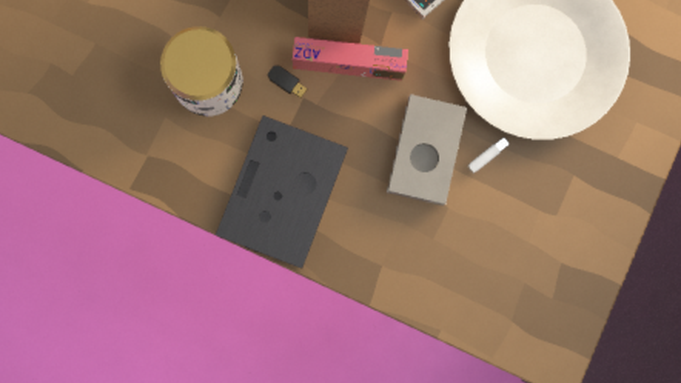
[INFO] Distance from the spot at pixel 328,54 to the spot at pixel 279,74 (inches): 2.7 inches
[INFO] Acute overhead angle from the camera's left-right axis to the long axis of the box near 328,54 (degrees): 6 degrees
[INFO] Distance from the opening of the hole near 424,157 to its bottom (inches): 0.6 inches
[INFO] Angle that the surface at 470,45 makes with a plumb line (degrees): 63 degrees
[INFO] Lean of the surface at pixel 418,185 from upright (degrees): 90 degrees
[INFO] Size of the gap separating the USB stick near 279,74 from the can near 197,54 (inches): 1.1 inches
